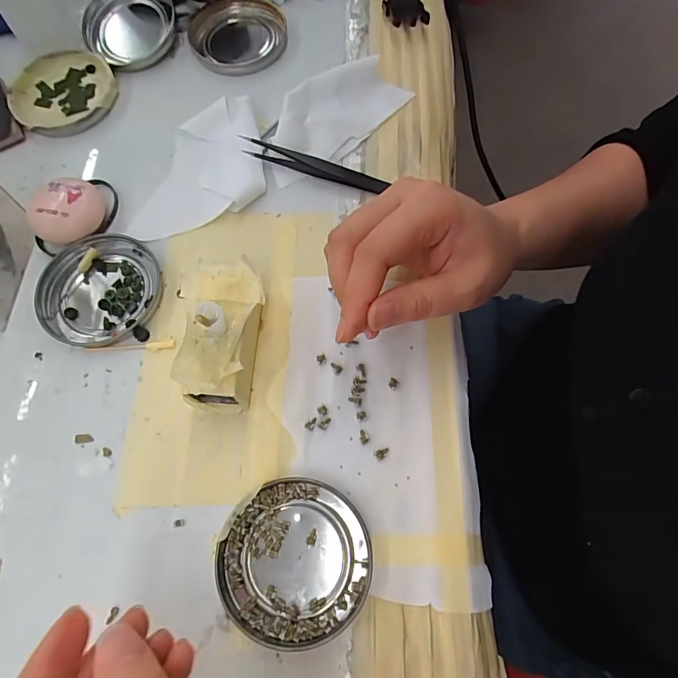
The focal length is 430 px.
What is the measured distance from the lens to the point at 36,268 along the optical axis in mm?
296

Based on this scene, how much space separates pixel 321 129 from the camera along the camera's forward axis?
0.325m

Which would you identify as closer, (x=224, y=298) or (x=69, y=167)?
(x=224, y=298)

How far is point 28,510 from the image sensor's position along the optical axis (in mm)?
240

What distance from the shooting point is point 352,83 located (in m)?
0.327

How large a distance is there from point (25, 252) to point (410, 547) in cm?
31.8

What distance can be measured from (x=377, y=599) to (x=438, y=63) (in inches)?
15.45

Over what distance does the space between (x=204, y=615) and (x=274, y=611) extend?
0.037 metres

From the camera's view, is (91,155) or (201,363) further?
(91,155)

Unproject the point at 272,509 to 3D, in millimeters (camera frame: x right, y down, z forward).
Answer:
(-36, 94, 233)

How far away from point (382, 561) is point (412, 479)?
0.046 m

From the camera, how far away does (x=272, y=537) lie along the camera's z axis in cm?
22.7

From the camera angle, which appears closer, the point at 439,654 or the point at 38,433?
the point at 439,654

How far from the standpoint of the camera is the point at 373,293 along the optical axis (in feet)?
0.670

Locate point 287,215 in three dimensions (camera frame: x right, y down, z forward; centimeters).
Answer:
(-3.6, -8.6, 30.7)

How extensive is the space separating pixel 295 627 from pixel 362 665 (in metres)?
0.037

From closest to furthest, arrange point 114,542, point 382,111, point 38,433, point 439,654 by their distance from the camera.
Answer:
point 439,654, point 114,542, point 38,433, point 382,111

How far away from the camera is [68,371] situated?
0.882ft

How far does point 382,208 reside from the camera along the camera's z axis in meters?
0.216

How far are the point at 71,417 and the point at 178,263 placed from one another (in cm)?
11.7

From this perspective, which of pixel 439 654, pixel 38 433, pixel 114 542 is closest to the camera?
pixel 439 654

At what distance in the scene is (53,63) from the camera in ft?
1.174

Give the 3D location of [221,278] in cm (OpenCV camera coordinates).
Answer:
(-6.8, -3.5, 25.1)
